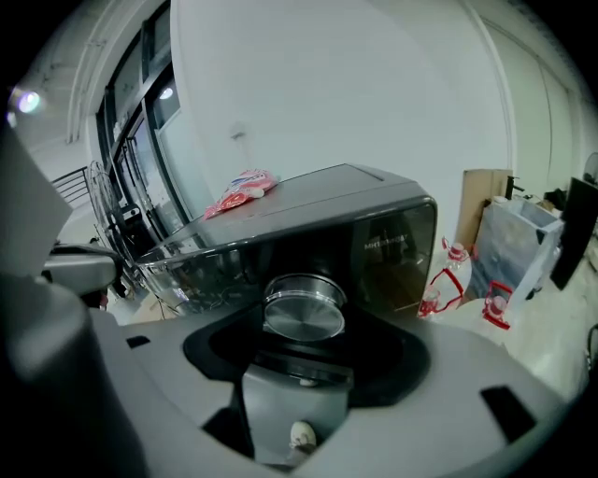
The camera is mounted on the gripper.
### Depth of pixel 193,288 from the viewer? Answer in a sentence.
The z-distance from the camera to pixel 193,288 is 11.9 centimeters.

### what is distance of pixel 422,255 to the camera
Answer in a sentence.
The z-distance from the camera to pixel 422,255 is 7.8 centimeters.

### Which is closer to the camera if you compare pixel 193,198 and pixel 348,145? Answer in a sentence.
In the depth comparison of pixel 193,198 and pixel 348,145, the closer one is pixel 348,145.

